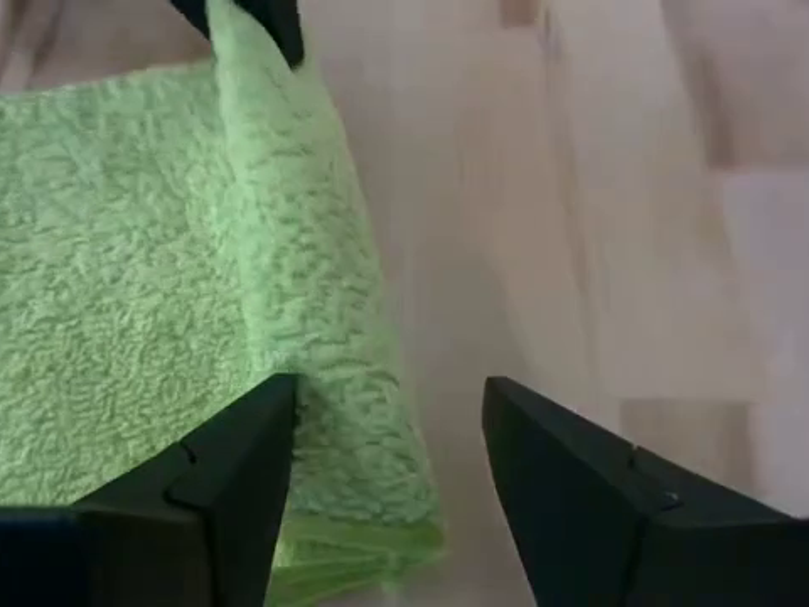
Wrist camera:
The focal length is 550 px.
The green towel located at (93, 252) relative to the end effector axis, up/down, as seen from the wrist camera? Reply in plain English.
Nudge it 1.9 cm up.
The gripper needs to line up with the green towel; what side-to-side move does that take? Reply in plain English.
Best guess: 8.1 cm to the left.
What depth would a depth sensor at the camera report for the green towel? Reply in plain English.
Close to 14.9 cm.
